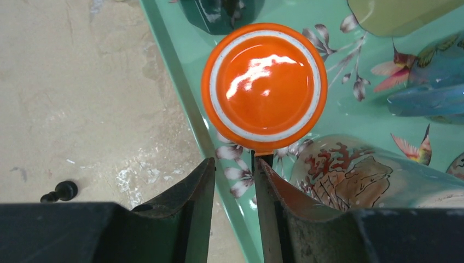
[request] Along the gripper's pointing direction, would the mug at (430, 98) lie beyond a 0.02 metres advance? True or false?
[reply] true
[request] How far should the end effector advance along its axis to be level with the green tray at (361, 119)? (Unit: m) Just the number.
[reply] 0.089
[request] Distance, please: fingertips to the orange cup. (Unit: m) Just the number.
[reply] 0.065
[request] Should the jaws be shifted right to match up with the mug at (430, 98)? True or false?
[reply] true
[request] If you want to line up with the green tray, is it a left or a right move?
[reply] right
